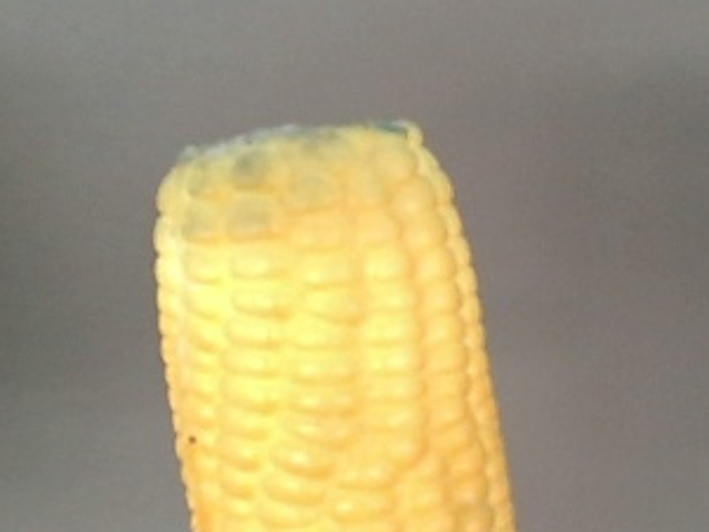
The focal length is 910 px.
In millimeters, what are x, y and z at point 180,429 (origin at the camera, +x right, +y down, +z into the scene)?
(-24, 23, 127)

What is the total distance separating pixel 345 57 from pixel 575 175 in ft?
0.41

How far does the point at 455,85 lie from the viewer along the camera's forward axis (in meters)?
0.44

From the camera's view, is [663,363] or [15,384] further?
[15,384]

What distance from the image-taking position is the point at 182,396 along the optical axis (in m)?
0.12

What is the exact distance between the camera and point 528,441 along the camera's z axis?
1.644ft

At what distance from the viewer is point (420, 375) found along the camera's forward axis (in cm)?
11.9

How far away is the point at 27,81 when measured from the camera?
0.46 m

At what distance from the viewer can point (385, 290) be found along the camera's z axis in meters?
0.12

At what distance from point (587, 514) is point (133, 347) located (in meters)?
0.27

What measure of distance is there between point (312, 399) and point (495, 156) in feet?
1.14

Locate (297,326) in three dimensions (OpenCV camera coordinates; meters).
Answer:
(-0.007, 0.008, 0.116)

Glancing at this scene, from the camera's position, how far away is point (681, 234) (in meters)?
0.46

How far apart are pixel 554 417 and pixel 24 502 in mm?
311

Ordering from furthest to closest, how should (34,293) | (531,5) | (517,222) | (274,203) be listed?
(34,293), (517,222), (531,5), (274,203)

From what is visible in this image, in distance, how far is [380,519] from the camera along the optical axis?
4.65 inches

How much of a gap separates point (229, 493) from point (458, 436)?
0.03 m

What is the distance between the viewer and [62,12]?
44.5cm

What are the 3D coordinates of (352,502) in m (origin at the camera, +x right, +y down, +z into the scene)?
(0.000, 0.031, 0.118)

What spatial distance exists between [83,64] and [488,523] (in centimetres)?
37.9

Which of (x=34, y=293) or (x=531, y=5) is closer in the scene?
(x=531, y=5)

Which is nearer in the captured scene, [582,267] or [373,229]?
[373,229]

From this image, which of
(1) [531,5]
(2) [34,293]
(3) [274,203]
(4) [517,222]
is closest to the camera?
(3) [274,203]
